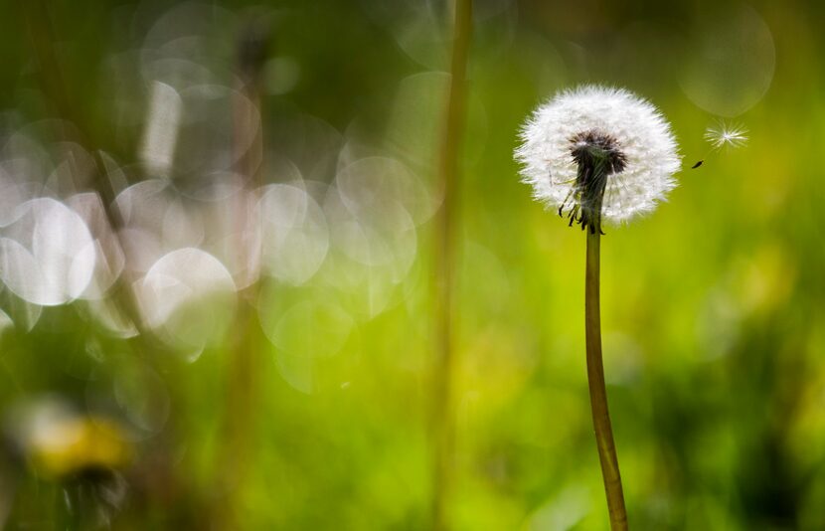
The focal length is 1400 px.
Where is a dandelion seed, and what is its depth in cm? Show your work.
Pixel: (597, 155)
Endpoints: (522, 145), (679, 165)
Span in pixels = √((679 − 522)² + (165 − 145)²) = 158 px
Actual span ≈ 4.1 cm
Distance from the camera = focal length × actual span ÷ span in pixels = 1400 × 4.1 ÷ 158 = 36.3 cm
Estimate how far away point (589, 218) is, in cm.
33.4
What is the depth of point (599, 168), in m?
0.352
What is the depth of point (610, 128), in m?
0.360
